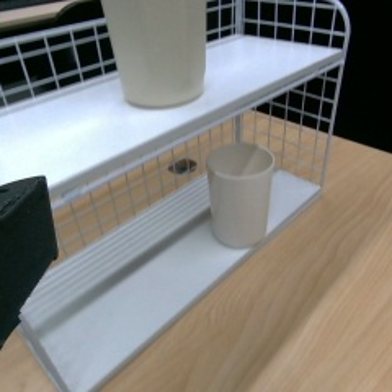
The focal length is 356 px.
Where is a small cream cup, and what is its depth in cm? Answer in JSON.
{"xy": [237, 195], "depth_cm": 36.0}
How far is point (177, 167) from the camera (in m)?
0.59
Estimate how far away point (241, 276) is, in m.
0.40
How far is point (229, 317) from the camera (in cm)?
35.8
